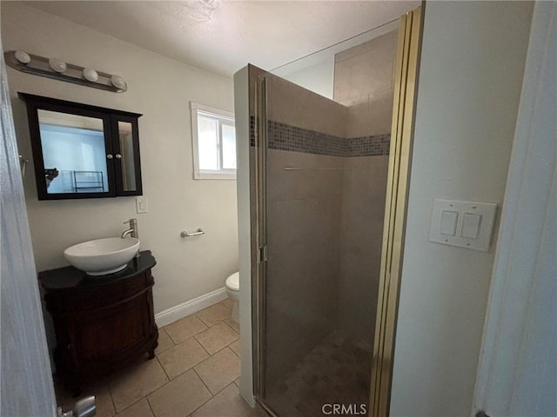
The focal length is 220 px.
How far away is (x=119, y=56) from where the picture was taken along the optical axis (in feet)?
5.51

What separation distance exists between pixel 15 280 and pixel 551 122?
78 centimetres

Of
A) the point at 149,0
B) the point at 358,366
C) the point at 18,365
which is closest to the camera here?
the point at 18,365

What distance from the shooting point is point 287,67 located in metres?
1.88

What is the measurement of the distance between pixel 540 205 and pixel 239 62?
2231 millimetres

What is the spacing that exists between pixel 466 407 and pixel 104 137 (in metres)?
2.29

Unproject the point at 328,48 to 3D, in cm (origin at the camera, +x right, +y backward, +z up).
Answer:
(39, -174, 125)

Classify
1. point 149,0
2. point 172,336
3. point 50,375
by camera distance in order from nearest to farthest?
point 50,375
point 149,0
point 172,336

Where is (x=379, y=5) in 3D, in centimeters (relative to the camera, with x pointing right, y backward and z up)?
(60, -134, 121)

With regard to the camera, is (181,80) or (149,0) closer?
(149,0)

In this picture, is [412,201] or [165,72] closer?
[412,201]

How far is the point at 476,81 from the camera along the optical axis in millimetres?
486

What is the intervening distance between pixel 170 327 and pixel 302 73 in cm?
256

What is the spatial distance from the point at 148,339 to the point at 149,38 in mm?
2200

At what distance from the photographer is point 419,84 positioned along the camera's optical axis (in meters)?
0.56

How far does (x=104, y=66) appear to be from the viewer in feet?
5.32

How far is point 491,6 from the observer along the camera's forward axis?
18.2 inches

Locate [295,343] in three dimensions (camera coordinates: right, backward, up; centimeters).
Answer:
(12, -164, -99)

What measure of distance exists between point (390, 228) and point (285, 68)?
1760 millimetres

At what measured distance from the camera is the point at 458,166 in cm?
52

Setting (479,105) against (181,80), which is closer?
(479,105)

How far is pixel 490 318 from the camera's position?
0.39 metres

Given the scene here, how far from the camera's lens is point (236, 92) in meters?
1.18
